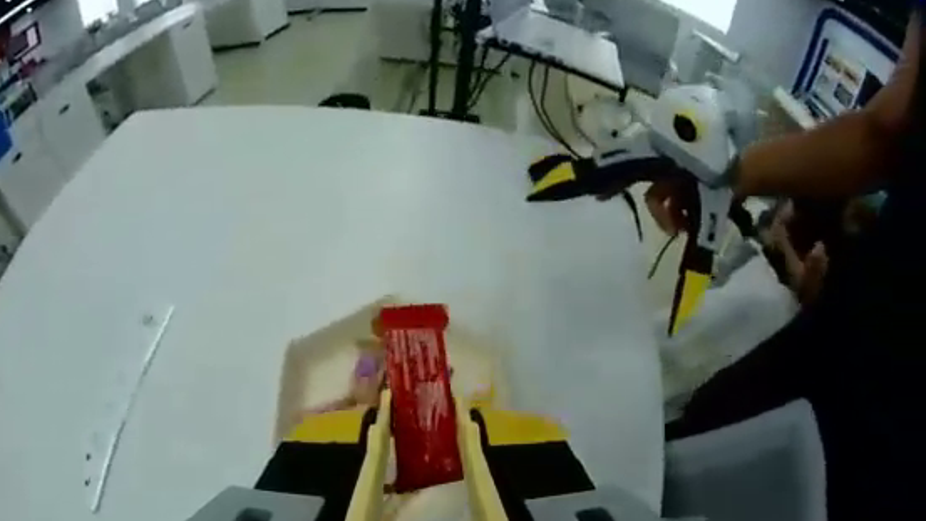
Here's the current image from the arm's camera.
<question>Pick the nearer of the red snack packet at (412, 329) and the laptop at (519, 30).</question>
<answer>The red snack packet</answer>
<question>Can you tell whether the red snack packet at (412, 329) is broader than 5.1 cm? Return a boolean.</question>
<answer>False</answer>
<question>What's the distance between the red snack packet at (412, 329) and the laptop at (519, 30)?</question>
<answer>Roughly 0.654 m</answer>
